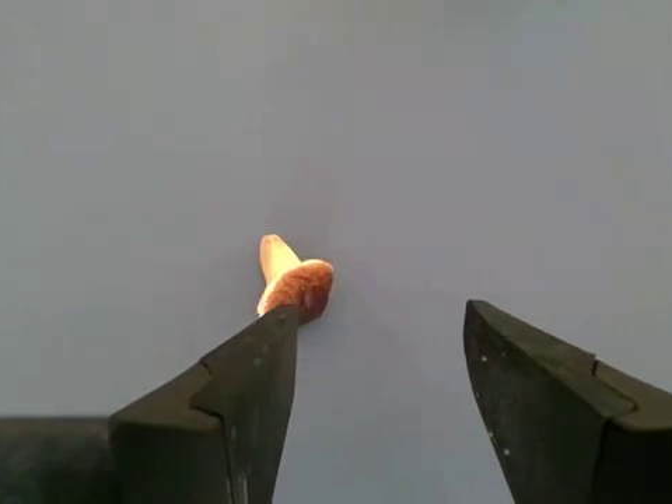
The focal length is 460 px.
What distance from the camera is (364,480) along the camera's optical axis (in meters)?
0.140

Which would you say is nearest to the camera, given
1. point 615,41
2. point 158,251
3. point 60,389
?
point 60,389

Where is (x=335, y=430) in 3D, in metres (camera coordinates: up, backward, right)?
(-0.057, -0.146, 0.000)

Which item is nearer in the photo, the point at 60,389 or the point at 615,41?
the point at 60,389

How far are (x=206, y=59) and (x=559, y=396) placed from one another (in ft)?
0.645

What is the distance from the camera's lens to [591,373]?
2.79 inches

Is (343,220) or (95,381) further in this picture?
(343,220)

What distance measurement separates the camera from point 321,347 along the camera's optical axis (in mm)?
156

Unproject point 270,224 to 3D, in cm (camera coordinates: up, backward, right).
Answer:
(1.0, -17.3, -2.5)

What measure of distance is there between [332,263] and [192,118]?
0.087 meters

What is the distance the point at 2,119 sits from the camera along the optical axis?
0.592 feet

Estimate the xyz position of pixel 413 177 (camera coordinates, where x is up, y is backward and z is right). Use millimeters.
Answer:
(31, -188, 32)

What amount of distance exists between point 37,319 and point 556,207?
0.200 m

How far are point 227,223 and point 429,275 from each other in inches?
3.08

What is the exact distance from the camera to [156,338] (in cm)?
15.2

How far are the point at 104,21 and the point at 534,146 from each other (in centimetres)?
20.4

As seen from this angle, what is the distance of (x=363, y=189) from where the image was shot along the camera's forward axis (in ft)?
0.602

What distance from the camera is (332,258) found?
0.558ft

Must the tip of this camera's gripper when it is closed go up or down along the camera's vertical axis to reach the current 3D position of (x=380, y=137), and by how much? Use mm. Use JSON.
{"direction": "up", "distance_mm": 67}

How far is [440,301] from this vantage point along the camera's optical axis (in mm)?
167

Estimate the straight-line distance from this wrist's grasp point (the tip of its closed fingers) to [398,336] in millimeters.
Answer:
54

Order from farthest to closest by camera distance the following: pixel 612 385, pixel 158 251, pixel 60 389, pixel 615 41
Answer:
pixel 615 41, pixel 158 251, pixel 60 389, pixel 612 385

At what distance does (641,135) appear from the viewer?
0.210 meters

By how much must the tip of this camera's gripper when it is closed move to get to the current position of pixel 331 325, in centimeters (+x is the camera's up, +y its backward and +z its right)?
(-0.8, -5.0, -1.1)

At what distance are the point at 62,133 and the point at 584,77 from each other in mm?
239

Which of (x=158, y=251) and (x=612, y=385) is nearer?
(x=612, y=385)

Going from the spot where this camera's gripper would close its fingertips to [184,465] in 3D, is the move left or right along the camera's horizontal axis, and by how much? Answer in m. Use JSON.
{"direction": "left", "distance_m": 0.025}
